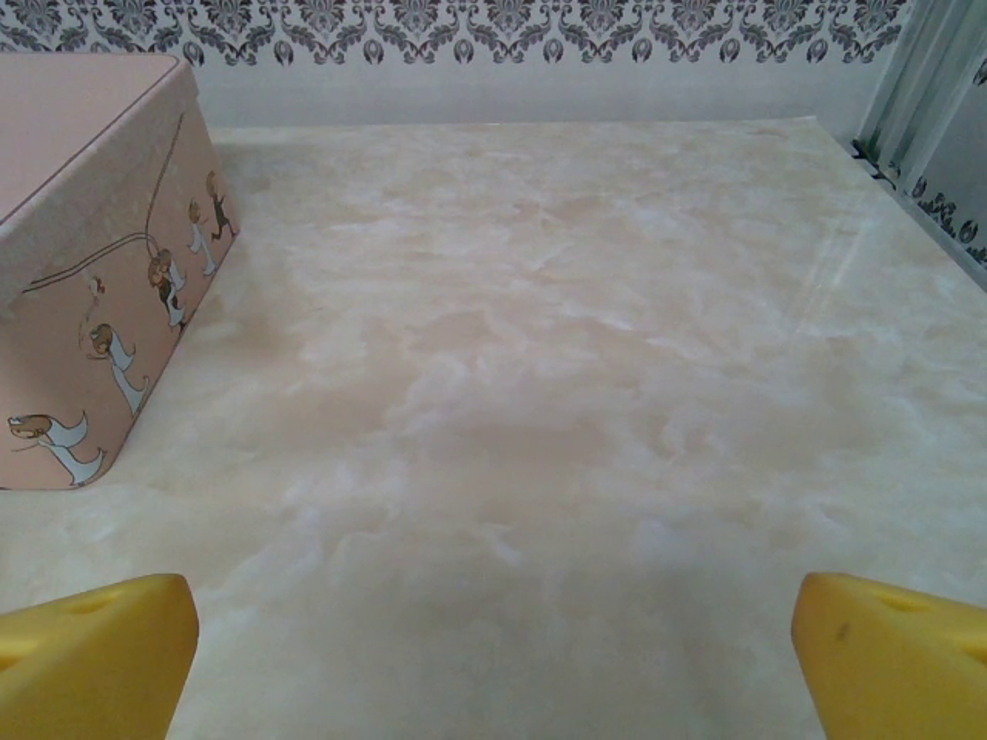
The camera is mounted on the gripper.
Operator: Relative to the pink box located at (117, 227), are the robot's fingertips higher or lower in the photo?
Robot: In the photo, the robot's fingertips appear lower than the pink box located at (117, 227).
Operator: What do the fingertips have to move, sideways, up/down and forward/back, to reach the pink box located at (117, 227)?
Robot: The fingertips need to go 13.3 centimeters left, 2.7 centimeters up and 14.7 centimeters forward.
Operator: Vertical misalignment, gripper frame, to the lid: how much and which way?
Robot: 6.2 centimeters up.
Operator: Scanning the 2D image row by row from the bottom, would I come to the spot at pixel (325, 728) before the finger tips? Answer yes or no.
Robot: Yes.
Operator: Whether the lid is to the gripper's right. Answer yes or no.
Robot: no
